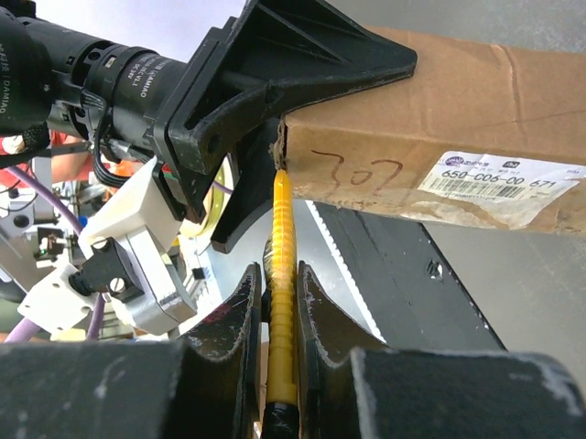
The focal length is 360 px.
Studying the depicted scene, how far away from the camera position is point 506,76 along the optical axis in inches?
6.85

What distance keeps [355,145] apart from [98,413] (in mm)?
153

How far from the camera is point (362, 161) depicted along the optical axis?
0.579 ft

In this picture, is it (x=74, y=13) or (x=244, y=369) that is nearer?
(x=244, y=369)

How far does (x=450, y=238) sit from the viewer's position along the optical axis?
1.147 feet

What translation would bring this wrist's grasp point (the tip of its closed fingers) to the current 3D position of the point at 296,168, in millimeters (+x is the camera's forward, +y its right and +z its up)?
(38, 5, 48)

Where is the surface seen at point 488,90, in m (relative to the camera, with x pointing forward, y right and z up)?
(0.170, 0.094, 0.064)

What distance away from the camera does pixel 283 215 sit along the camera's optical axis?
0.150 metres

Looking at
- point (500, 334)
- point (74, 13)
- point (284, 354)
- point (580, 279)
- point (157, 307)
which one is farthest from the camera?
point (74, 13)

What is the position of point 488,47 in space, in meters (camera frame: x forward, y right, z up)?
(0.181, 0.100, 0.090)

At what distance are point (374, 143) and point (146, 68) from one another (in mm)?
116

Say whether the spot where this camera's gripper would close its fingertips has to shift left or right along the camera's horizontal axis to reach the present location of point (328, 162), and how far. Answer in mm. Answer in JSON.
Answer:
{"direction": "right", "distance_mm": 21}

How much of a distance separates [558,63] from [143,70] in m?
0.207

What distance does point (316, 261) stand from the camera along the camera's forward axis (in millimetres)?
504

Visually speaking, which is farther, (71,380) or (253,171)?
(253,171)

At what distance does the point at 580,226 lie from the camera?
8.14 inches

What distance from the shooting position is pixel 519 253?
0.986ft

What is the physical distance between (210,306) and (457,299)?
57.6cm

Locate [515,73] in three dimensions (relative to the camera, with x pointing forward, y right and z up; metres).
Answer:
(0.175, 0.110, 0.074)

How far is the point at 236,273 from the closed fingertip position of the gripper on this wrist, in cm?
55.9

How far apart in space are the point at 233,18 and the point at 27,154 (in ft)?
0.432

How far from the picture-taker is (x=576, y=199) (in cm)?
19.2

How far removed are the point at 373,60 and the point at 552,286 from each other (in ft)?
0.793

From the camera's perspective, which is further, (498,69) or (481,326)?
(481,326)

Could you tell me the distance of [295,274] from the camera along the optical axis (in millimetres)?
133

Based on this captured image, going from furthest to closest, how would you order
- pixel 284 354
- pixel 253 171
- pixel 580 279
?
pixel 580 279, pixel 253 171, pixel 284 354

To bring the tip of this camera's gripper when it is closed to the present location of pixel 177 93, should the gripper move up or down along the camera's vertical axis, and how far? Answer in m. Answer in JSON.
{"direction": "up", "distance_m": 0.067}
